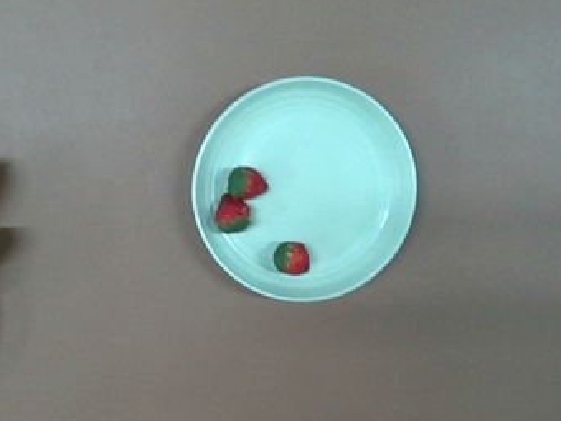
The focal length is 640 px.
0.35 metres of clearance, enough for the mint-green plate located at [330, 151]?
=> yes
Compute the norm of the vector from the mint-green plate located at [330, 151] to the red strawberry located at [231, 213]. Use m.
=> 0.108
